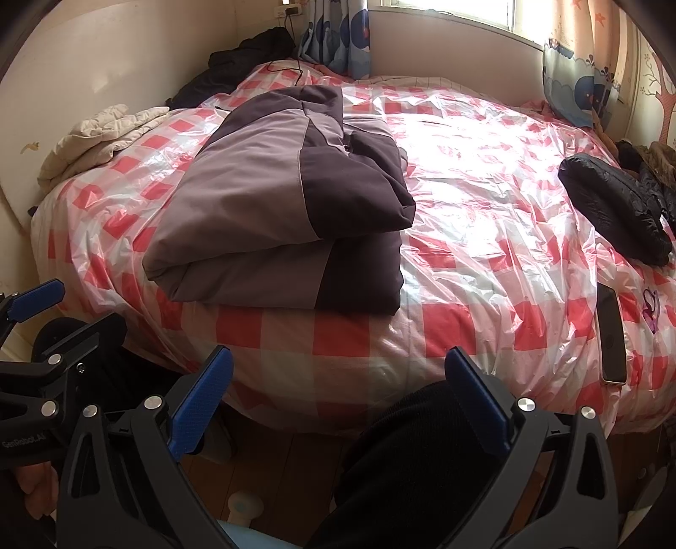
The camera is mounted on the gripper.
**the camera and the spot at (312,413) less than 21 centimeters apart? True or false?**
false

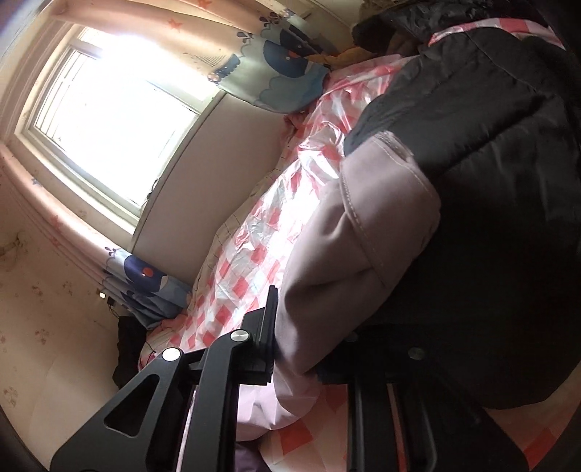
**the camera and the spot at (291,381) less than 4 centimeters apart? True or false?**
false

